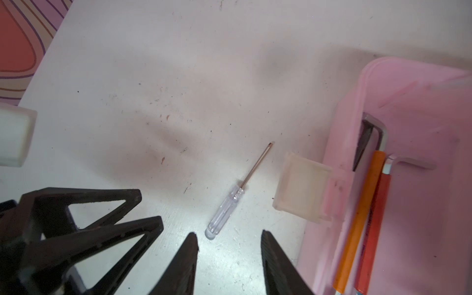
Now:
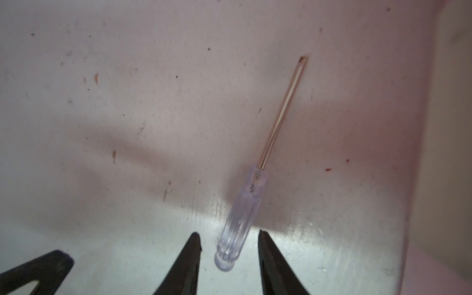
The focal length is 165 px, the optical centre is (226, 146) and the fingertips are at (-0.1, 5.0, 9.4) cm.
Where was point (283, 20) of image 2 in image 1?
[266, 124]
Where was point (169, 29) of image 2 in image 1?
[214, 109]
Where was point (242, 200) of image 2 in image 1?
[227, 203]
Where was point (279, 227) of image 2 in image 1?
[243, 222]
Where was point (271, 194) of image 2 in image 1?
[243, 204]
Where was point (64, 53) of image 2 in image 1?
[154, 99]
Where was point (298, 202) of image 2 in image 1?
[255, 211]
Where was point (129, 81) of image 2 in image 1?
[185, 124]
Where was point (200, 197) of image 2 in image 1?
[205, 196]
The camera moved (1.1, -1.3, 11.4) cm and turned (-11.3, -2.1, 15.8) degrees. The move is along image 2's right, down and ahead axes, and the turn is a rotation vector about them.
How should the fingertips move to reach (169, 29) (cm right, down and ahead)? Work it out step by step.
Same point in image 1: (214, 109)
Lens distortion: small
Without the rotation = (214, 109) rotated by (11.3, 2.1, -15.8) degrees = (205, 78)
Shift in y = 78 - 29 = 49 px
Pixels from centre = 78 - 146 = -68 px
Depth = (focal length · move down - pixels from centre · move ahead) / shift = (165 · (-1.3) - (-68) · 11.4) / 49 = (-214.5 - (-775.2)) / 49 = 560.7 / 49 = 11.4 cm
Right of the camera ≈ -3.9 cm
Down from the camera ≈ -7.6 cm
Offset = (right, down, depth) - fingertips = (-3.9, -7.6, 11.4) - (-0.1, 5.0, 9.4) = (-3.8, -12.6, 2.0) cm
Between the fingers? no
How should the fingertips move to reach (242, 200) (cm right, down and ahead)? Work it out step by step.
Same point in image 1: (227, 203)
Lens distortion: small
Without the rotation = (227, 203) rotated by (11.3, 2.1, -15.8) degrees = (243, 166)
Shift in y = 166 - 200 = -34 px
Pixels from centre = 166 - 146 = 20 px
Depth = (focal length · move down - pixels from centre · move ahead) / shift = (165 · (-1.3) - 20 · 11.4) / (-34) = (-214.5 - 228) / (-34) = -442.5 / (-34) = 13.0 cm
Right of the camera ≈ 1.3 cm
Down from the camera ≈ 4.0 cm
Offset = (right, down, depth) - fingertips = (1.3, 4.0, 13.0) - (-0.1, 5.0, 9.4) = (1.4, -1.0, 3.6) cm
Between the fingers? no
